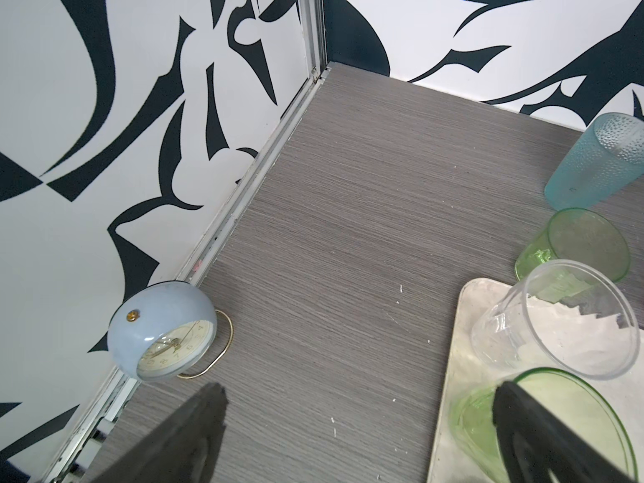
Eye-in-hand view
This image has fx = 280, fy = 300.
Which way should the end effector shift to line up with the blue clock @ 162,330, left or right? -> left
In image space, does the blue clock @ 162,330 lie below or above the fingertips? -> above
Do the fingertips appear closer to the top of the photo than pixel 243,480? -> yes
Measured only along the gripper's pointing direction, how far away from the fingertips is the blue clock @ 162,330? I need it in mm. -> 124
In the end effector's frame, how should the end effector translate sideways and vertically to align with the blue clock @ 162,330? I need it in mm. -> left 169, down 89
